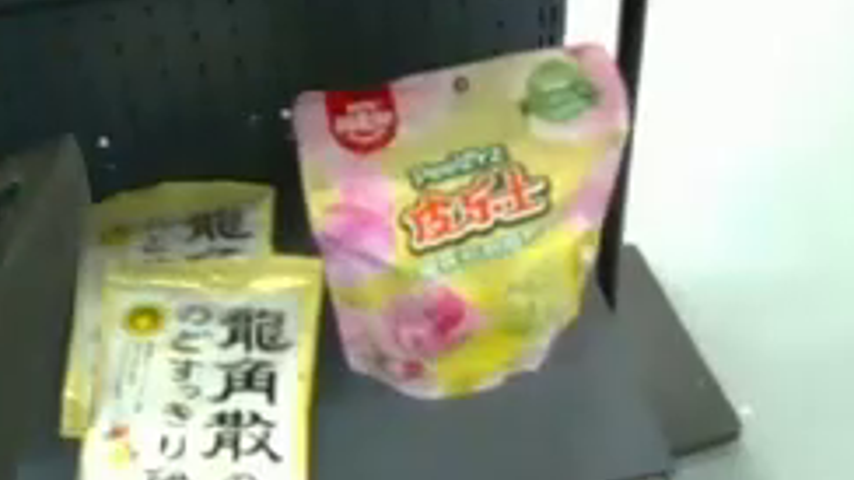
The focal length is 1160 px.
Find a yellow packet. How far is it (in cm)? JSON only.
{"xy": [194, 394], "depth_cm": 65.1}
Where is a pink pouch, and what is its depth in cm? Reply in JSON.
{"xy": [456, 218], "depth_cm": 60.2}
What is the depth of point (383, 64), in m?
0.77
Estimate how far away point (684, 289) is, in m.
1.37
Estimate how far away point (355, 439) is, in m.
0.66
